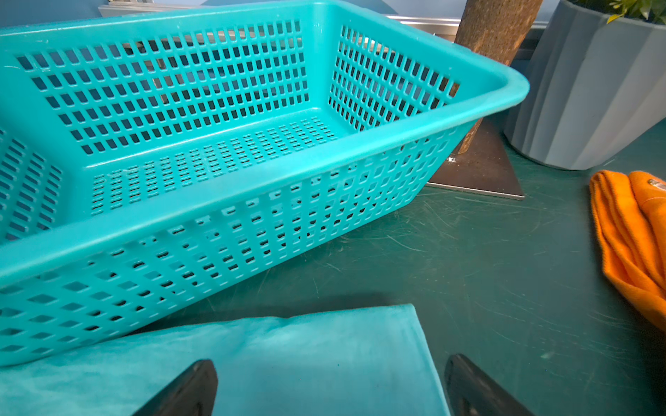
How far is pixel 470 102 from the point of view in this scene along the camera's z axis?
136 millimetres

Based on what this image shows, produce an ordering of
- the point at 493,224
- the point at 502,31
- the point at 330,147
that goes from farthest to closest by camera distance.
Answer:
1. the point at 493,224
2. the point at 502,31
3. the point at 330,147

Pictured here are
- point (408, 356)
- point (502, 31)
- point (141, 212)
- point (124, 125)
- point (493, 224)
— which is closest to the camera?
point (141, 212)

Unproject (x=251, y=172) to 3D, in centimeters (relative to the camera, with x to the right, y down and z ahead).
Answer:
(-3.4, -1.4, 10.0)

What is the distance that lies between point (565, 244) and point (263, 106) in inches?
13.47

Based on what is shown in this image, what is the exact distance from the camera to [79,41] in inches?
8.15

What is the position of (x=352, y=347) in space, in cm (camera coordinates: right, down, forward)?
(1.2, 7.9, 14.1)

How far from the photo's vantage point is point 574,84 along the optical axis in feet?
0.711

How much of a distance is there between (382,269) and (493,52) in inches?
7.13

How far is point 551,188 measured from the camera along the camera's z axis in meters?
0.244

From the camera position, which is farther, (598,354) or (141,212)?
(598,354)

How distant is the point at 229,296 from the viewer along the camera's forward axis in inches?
6.62

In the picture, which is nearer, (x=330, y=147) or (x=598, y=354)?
(x=330, y=147)

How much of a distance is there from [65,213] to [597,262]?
1.516 feet

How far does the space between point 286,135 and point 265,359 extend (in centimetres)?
23.7

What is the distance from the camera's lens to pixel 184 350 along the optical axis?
13.4cm

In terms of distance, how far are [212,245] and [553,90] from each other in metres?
0.320

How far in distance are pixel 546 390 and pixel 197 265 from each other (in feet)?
0.699

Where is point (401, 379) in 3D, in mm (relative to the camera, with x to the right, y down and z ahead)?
(38, 91, 130)

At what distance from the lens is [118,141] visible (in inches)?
10.04

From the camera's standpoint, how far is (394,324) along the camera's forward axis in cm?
15.0

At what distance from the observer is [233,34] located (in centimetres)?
25.8

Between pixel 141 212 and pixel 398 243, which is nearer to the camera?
pixel 141 212
